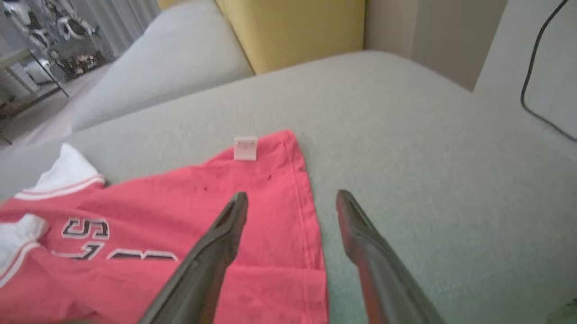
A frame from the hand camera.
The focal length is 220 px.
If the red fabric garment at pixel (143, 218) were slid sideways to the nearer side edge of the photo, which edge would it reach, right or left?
Left.

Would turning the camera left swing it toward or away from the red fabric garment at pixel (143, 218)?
Toward.

